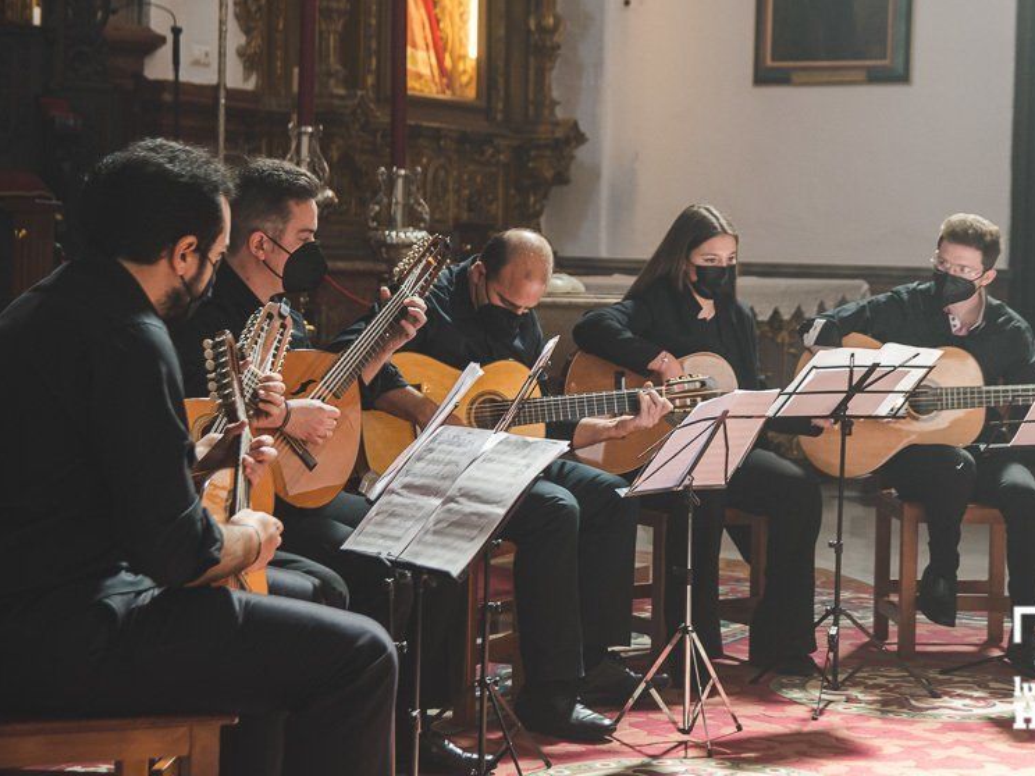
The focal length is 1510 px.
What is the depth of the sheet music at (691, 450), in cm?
390.4
